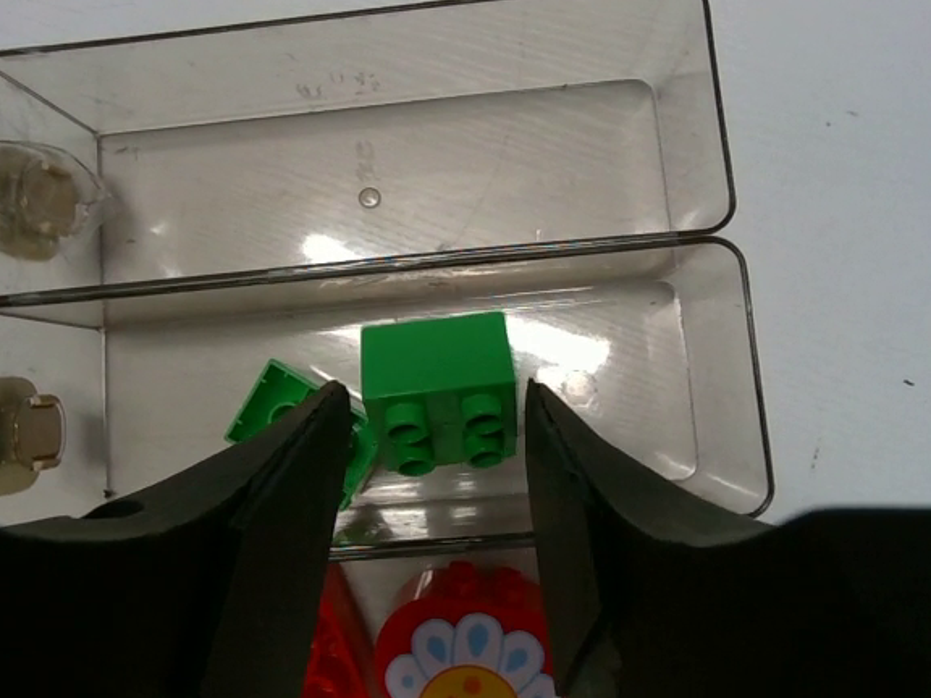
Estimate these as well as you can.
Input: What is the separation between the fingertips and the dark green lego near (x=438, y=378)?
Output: 0.5 centimeters
